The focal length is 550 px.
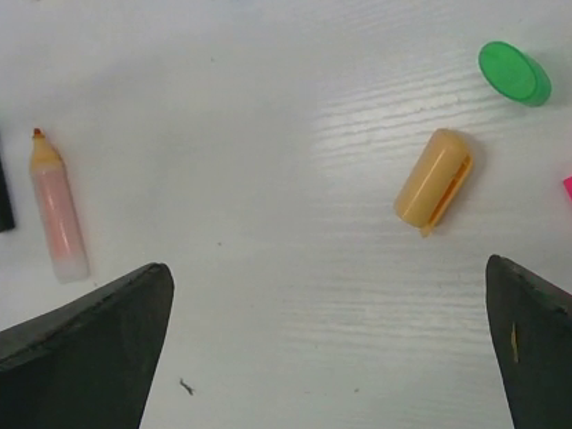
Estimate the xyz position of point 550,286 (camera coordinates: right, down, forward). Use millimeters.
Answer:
(58, 16, 114)

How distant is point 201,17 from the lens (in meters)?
0.29

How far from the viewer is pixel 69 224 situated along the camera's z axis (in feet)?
1.20

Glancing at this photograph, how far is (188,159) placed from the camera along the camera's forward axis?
31.3cm

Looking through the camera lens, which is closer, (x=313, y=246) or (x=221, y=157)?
(x=313, y=246)

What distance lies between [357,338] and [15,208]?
0.896 feet

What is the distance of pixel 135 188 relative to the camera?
1.110ft

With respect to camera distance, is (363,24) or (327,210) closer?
(363,24)

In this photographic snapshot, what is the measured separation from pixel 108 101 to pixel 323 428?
22.8 centimetres

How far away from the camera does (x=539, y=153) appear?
0.688 ft

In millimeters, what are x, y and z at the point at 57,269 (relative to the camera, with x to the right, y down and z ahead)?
(-148, 36, 371)

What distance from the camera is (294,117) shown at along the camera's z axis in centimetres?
27.2

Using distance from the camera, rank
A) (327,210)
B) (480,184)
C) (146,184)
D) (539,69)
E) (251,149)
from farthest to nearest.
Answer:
(146,184) → (251,149) → (327,210) → (480,184) → (539,69)

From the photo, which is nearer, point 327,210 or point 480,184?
point 480,184

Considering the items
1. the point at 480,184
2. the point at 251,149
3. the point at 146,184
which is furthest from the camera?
the point at 146,184

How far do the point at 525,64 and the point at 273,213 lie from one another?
146mm

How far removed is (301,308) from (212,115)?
113 millimetres

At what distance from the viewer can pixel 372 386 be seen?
0.27 metres

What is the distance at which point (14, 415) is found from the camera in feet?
0.28

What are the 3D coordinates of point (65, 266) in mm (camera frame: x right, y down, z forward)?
(-141, 34, 368)

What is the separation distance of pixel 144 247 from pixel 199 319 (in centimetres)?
5.7

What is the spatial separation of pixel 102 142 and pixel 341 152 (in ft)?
0.55

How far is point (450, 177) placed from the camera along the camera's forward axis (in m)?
0.21
